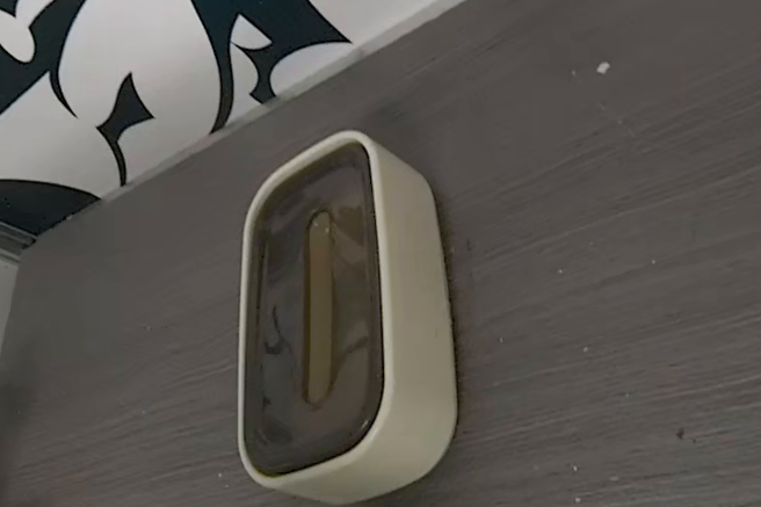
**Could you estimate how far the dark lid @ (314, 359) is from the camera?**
Roughly 44.5 centimetres from the viewpoint.

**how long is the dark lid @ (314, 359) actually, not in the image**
Best guess, 18.0 centimetres.

